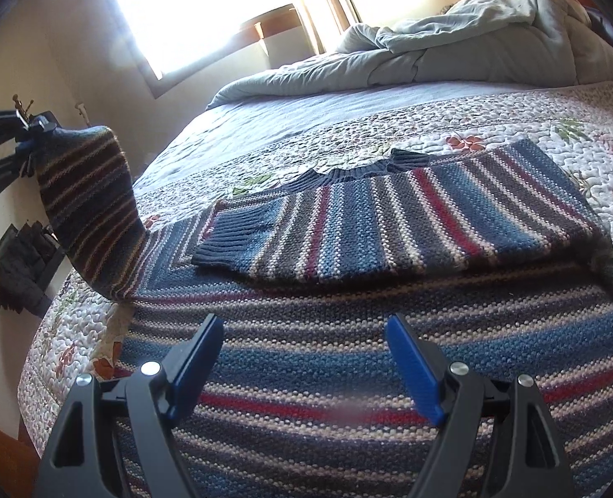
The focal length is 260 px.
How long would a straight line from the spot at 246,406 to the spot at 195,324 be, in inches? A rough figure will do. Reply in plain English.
The actual distance between the spot at 246,406 and the spot at 195,324 is close to 4 in.
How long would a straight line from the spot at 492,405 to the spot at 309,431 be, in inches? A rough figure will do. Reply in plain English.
The actual distance between the spot at 492,405 and the spot at 309,431 is close to 4 in.
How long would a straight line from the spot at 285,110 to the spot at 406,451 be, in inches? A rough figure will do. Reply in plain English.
The actual distance between the spot at 285,110 and the spot at 406,451 is close to 35 in.
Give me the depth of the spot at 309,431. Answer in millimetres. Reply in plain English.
The spot at 309,431 has a depth from the camera of 119 mm.
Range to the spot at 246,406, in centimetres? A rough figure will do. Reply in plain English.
The spot at 246,406 sits 14 cm from the camera.
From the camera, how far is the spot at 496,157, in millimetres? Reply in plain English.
The spot at 496,157 has a depth from the camera of 214 mm.
